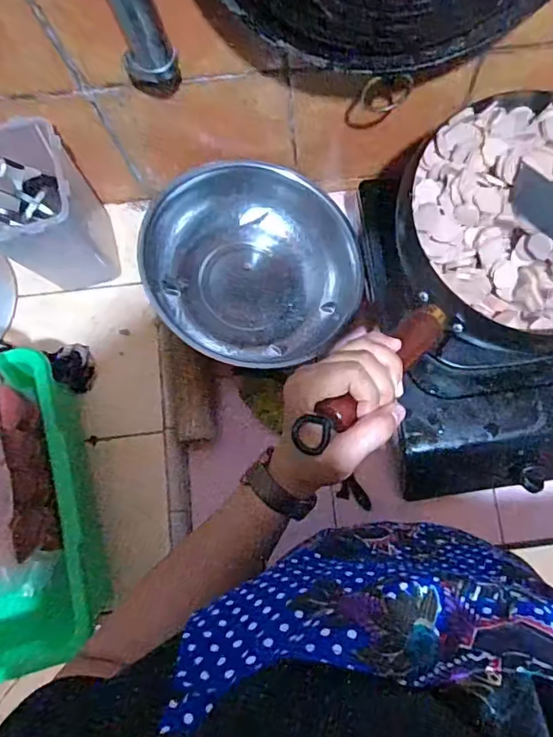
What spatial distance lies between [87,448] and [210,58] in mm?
466

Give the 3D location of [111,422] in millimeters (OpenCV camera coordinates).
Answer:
(-211, 69, 684)

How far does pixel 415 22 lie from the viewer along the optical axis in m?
0.41

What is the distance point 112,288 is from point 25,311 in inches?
4.75

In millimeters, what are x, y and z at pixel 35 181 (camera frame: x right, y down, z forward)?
(-245, -192, 550)

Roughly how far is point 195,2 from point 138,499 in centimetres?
52.9

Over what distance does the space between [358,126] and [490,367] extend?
0.32 m

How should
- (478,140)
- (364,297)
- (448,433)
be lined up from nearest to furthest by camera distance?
(478,140) → (448,433) → (364,297)

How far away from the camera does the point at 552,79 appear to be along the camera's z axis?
54.6 cm

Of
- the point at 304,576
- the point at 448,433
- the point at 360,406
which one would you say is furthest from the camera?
the point at 448,433

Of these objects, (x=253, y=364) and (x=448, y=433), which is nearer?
(x=448, y=433)

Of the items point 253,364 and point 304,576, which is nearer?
point 304,576

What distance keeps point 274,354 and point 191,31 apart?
0.35 metres

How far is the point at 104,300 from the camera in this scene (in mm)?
714

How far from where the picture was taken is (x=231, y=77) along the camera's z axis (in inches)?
20.74

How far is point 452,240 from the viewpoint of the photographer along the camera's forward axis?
47.7 cm

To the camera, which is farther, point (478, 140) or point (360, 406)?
point (478, 140)

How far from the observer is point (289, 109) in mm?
577

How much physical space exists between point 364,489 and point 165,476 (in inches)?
9.92

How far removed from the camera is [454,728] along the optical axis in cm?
19.1

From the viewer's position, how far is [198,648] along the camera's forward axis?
252 mm

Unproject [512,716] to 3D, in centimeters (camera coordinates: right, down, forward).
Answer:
(9.2, 13.6, 19.2)

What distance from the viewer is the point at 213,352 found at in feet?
2.09
